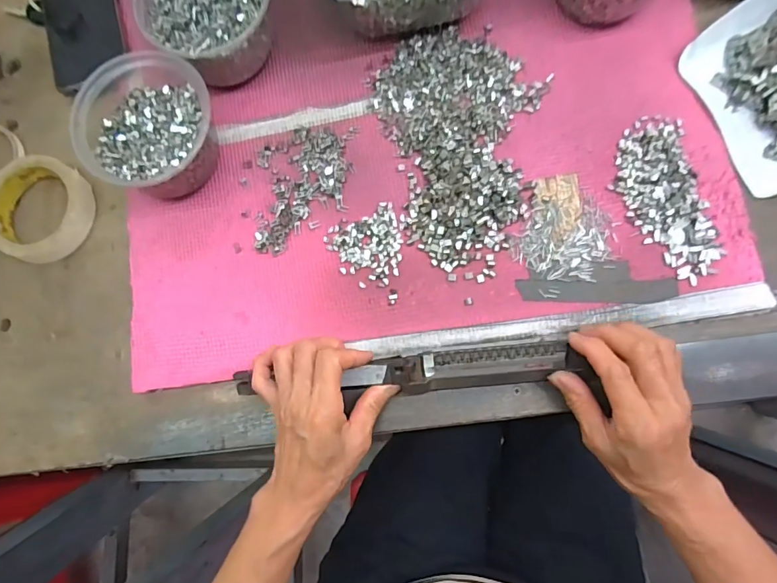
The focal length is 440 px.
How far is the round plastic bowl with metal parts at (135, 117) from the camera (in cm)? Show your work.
Edges: (69, 132), (216, 132)
Physical span ≈ 12.9 cm
Span in the image = 216 − 69 = 147 px
Distance = focal length × physical span ÷ span in the image = 440 × 12.9 ÷ 147 = 38.6 cm
